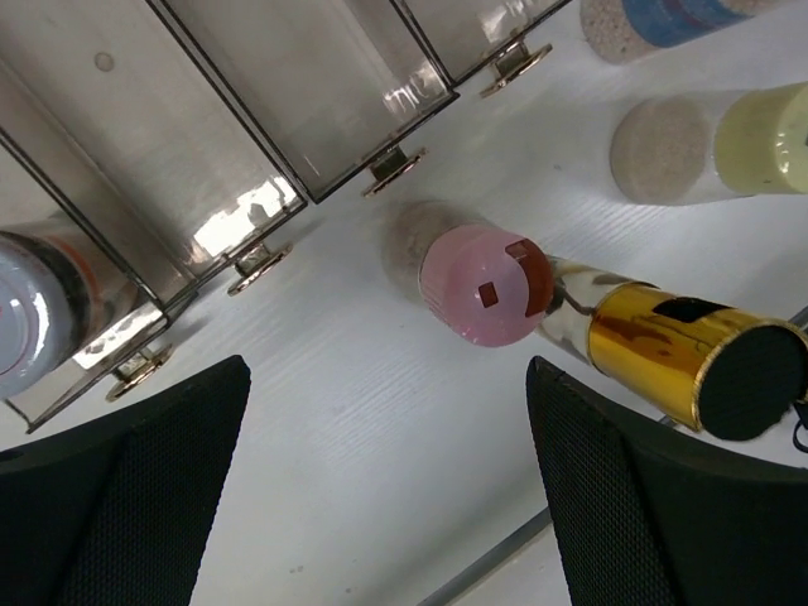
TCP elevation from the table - 6in
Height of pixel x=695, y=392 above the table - 7in
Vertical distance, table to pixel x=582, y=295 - 4in
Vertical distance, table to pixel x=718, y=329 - 6in
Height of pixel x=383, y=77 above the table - 0in
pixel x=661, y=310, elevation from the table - 5in
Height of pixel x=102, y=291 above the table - 2in
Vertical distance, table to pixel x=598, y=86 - 0in
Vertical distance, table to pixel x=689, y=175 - 2in
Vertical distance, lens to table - 11in
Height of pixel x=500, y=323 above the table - 4in
